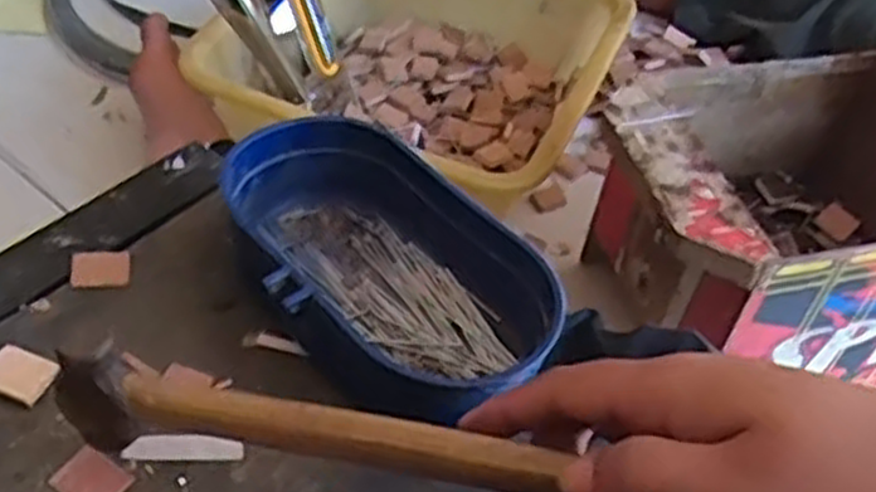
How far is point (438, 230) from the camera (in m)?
0.36
